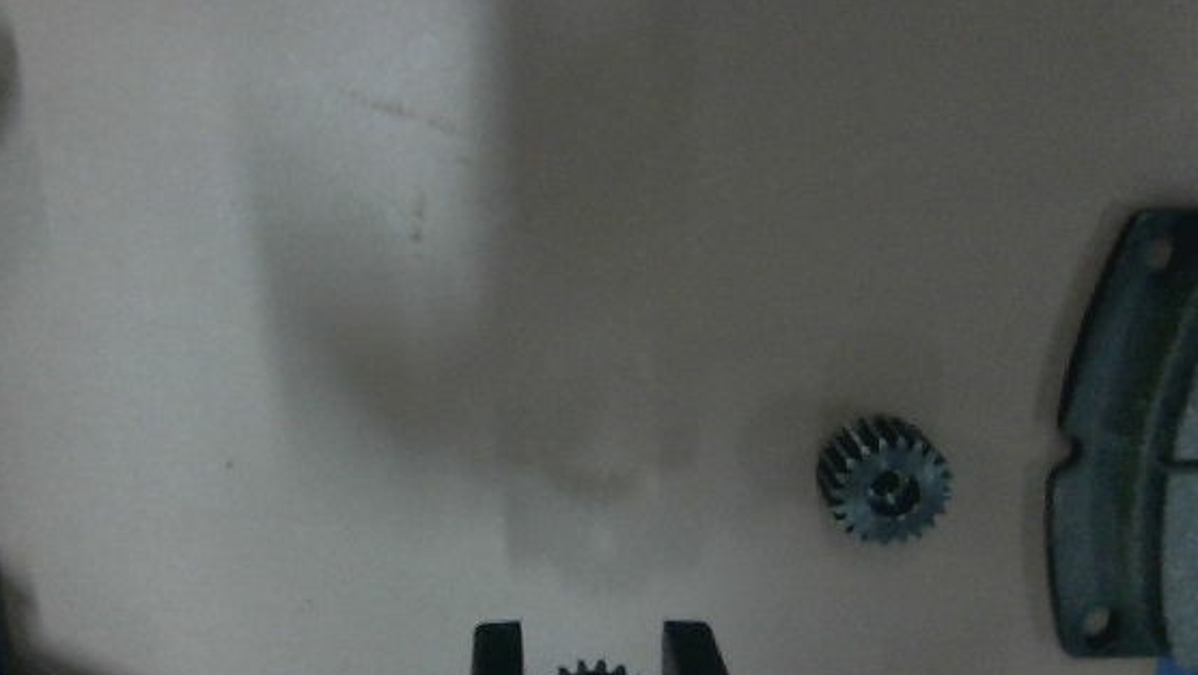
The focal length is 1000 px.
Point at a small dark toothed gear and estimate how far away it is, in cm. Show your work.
Position in the image: (884, 479)
Opposite edges: (839, 431), (925, 528)
Apparent span = sqrt((925 - 839)^2 + (528 - 431)^2) = 130 px
Physical span ≈ 2.2 cm
Depth = focal length * physical span / apparent span = 1000 * 2.2 / 130 = 16.9 cm
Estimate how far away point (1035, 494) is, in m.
0.189
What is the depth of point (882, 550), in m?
0.193
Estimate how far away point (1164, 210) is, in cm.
17.1
